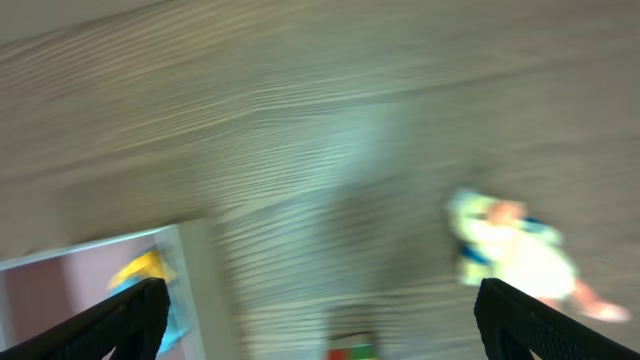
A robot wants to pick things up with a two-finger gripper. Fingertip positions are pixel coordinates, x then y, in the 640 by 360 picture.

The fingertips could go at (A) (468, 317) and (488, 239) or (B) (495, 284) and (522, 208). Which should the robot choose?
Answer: B

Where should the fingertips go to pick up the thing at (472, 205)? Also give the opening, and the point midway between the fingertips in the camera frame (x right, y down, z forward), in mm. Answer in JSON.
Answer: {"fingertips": [[500, 279], [525, 217]], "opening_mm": 64, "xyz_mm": [187, 67, 308]}

